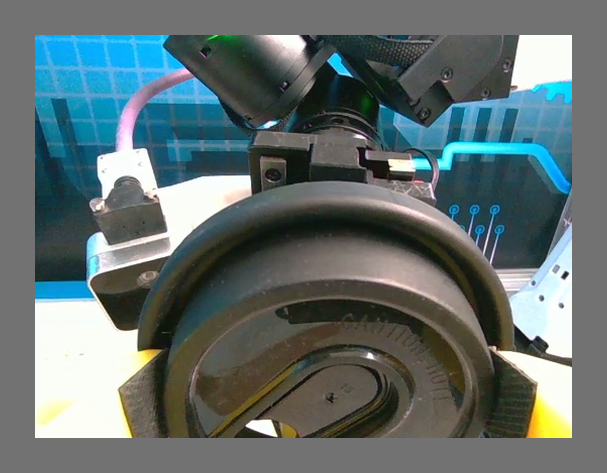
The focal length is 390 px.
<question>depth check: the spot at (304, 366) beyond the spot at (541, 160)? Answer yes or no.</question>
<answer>No</answer>
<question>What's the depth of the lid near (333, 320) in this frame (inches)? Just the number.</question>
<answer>3.3</answer>
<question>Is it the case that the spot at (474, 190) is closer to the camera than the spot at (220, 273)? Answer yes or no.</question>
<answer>No</answer>
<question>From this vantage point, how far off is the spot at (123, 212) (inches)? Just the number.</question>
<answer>5.9</answer>
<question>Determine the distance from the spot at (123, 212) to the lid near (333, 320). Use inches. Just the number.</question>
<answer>4.0</answer>
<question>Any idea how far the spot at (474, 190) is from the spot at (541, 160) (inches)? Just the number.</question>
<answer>4.6</answer>
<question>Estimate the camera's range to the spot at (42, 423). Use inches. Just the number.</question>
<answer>2.7</answer>
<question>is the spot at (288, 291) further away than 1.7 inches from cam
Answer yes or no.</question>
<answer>Yes</answer>
